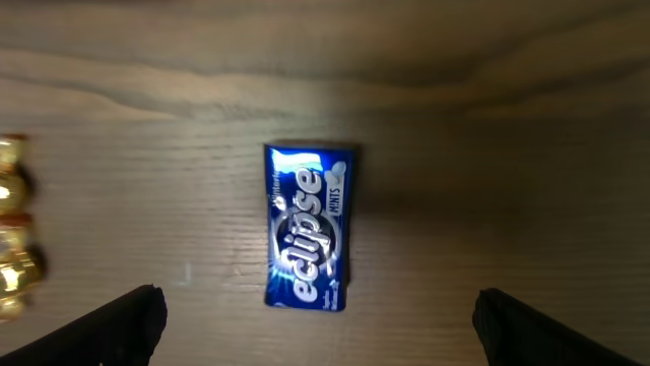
physical length of the dark blue mint box: 2.9 inches.
the dark blue mint box grasp width: 1.4 inches.
